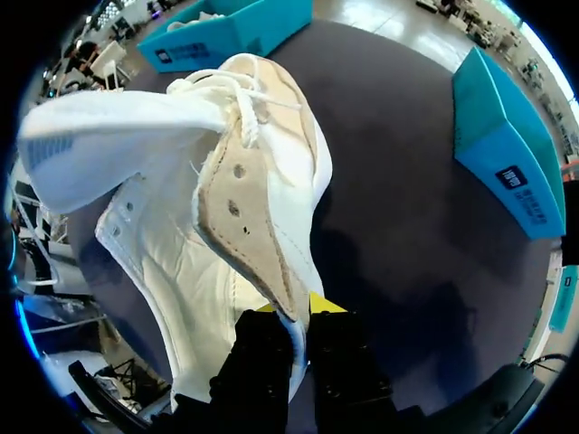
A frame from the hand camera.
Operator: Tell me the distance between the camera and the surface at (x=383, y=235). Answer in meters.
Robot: 0.233 metres
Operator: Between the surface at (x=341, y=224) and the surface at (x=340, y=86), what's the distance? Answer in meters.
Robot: 0.240 metres
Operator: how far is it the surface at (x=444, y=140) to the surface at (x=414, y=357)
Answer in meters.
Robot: 0.370 metres
